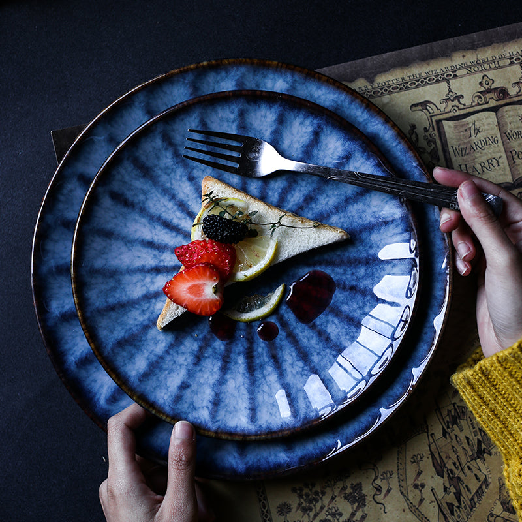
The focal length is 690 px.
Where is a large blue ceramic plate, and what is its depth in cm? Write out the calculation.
Pixel: (61, 291)
Opposite edges: (68, 154), (404, 399)
Size in pixels = √((404 − 68)² + (399 − 154)²) = 416 px
True size ≈ 25.8 cm
Distance from the camera = focal length × true size / size in pixels = 690 × 25.8 / 416 = 42.8 cm
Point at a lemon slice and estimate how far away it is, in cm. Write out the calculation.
Pixel: (256, 306)
Opposite edges: (228, 316), (284, 293)
Size in pixels = √((284 − 228)² + (316 − 293)²) = 61 px
True size ≈ 3.8 cm
Distance from the camera = focal length × true size / size in pixels = 690 × 3.8 / 61 = 43.0 cm
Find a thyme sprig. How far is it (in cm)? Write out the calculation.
Pixel: (247, 215)
Opposite edges: (203, 202), (316, 227)
Size in pixels = √((316 − 203)² + (227 − 202)²) = 116 px
True size ≈ 7.2 cm
Distance from the camera = focal length × true size / size in pixels = 690 × 7.2 / 116 = 42.8 cm
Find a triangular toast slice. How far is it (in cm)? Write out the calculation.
Pixel: (284, 235)
Opposite edges: (165, 303), (341, 228)
Size in pixels = √((341 − 165)² + (303 − 228)²) = 191 px
True size ≈ 11.8 cm
Distance from the camera = focal length × true size / size in pixels = 690 × 11.8 / 191 = 42.6 cm
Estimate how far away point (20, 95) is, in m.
0.49
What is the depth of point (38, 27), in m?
0.50
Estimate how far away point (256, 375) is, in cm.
41.9
